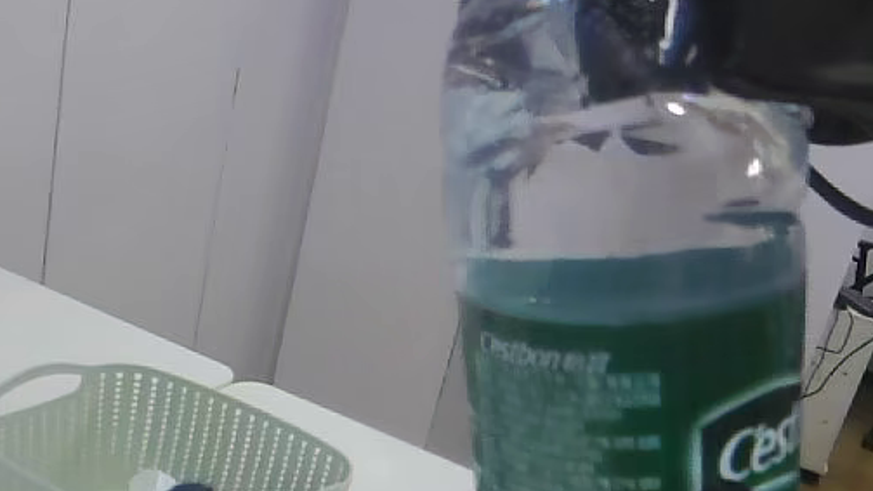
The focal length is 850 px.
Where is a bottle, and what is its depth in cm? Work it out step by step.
Pixel: (625, 196)
Endpoints: (464, 345), (802, 345)
Size in the image = 802 − 464 = 338 px
True size ≈ 5.2 cm
Distance = focal length × true size / size in the image = 850 × 5.2 / 338 = 13.1 cm
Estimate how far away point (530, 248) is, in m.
0.127
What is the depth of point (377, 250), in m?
1.903
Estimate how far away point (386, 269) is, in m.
1.914
